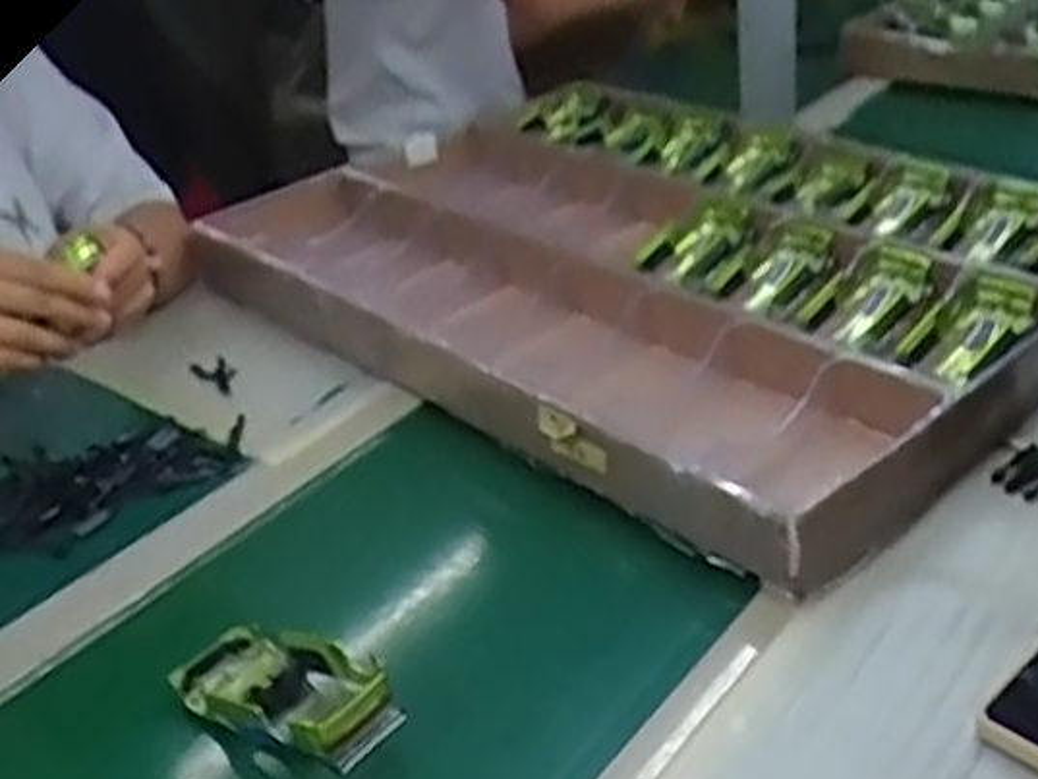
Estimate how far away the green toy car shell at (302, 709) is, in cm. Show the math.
Endpoints: (193, 657), (398, 729)
Real span ≈ 10.8 cm
Span in the image = √((398 − 193)² + (729 − 657)²) = 217 px
Focal length ≈ 1180 px
Distance = focal length × real span ÷ span in the image = 1180 × 10.8 ÷ 217 = 58.7 cm
